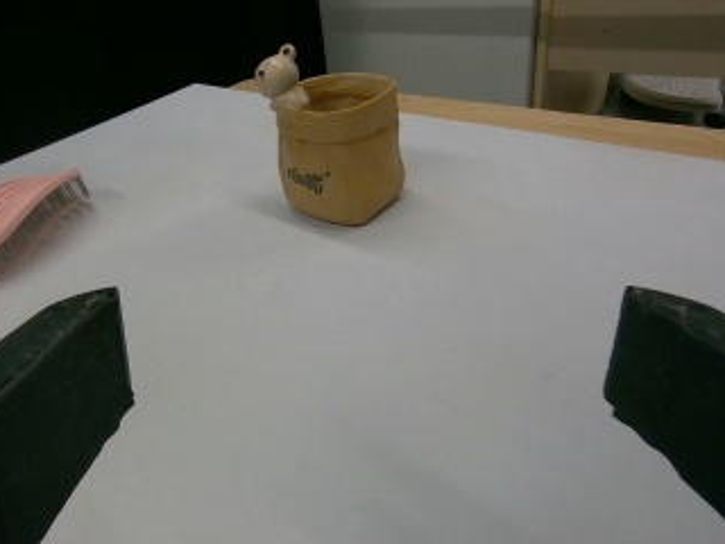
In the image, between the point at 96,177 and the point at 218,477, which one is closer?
the point at 218,477

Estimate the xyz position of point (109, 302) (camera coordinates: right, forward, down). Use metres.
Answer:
(-0.043, 0.081, 0.005)

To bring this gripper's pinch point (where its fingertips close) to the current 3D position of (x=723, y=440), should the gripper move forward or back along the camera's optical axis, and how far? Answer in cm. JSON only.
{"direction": "back", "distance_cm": 4.7}

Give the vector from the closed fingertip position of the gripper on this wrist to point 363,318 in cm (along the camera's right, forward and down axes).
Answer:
(0.1, 13.8, 1.7)

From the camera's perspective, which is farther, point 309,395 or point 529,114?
point 529,114

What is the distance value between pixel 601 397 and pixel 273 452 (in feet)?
0.427

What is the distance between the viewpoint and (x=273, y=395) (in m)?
0.217

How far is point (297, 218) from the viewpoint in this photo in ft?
1.112

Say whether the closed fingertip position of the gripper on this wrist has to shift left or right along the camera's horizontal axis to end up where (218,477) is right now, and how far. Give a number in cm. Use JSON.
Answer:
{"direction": "left", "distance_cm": 5.5}

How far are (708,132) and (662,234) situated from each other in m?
0.191

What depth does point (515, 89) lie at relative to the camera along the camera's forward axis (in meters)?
1.445

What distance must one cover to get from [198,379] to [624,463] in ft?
0.580

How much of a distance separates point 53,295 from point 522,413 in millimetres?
282

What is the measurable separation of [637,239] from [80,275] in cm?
33.9

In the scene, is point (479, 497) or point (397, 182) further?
point (397, 182)

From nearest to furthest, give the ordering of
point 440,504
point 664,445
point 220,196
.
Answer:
point 664,445 → point 440,504 → point 220,196

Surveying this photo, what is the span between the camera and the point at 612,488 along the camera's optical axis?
170mm

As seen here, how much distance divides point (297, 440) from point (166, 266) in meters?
0.168

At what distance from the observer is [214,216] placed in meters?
0.356

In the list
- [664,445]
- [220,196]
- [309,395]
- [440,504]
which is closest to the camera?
[664,445]

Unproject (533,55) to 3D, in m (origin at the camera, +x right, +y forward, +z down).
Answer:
(0.460, 1.370, -0.587)

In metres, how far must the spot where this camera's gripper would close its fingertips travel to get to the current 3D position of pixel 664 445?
0.061

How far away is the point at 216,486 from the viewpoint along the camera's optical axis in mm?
184

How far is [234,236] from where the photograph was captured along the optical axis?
331 mm

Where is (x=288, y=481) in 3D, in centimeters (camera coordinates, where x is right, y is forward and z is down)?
(-2.8, 18.3, 7.9)

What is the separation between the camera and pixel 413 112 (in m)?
0.520

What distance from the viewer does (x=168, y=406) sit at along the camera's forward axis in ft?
0.715
